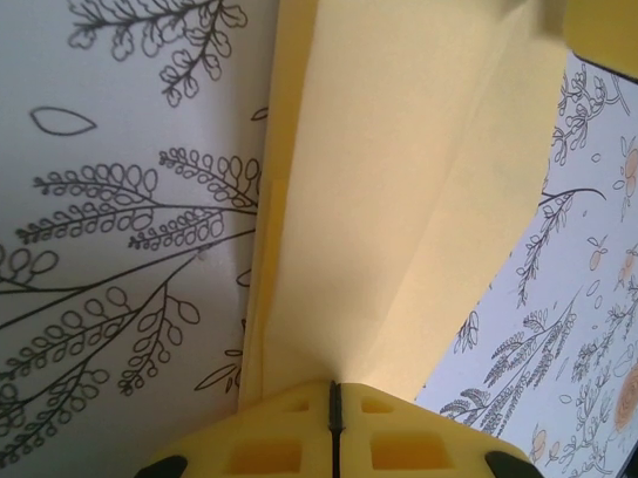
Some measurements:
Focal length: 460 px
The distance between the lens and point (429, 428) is 0.07 m.
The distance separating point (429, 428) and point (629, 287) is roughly 0.19 m.
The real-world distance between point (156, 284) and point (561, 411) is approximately 0.18 m.
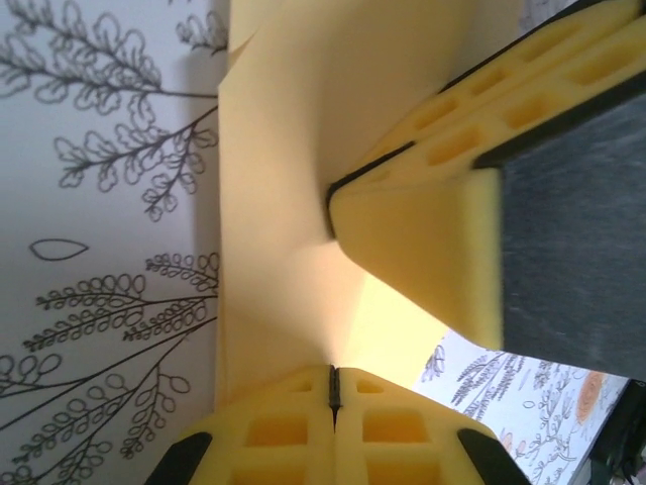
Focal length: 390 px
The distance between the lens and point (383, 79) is 0.09 m.
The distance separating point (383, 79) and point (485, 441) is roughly 0.08 m.
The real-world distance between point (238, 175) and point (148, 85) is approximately 0.02 m.
